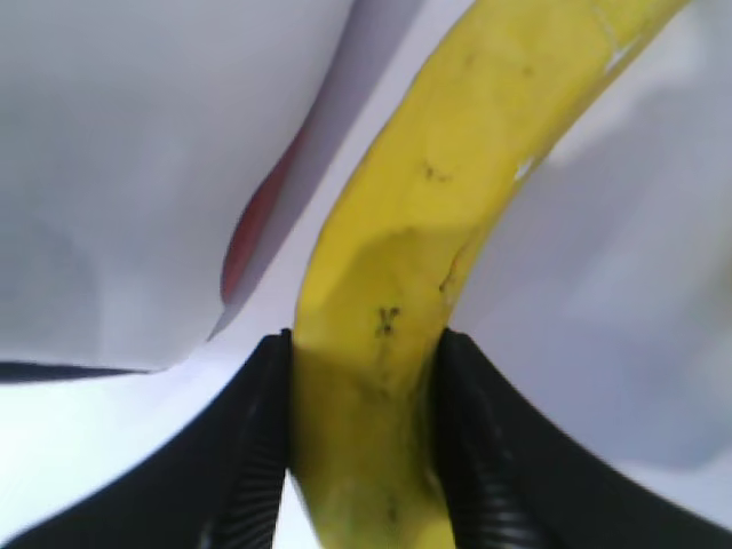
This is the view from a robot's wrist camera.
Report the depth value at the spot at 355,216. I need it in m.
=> The camera is 0.097m from the spot at 355,216.
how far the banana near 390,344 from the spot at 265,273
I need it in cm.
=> It comes to 6.7cm.
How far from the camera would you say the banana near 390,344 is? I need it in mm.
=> Maybe 96mm.
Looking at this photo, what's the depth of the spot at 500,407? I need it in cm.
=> Around 8.7cm.
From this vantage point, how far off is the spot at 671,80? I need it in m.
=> Around 0.134m.
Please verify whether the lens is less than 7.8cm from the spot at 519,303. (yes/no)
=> No
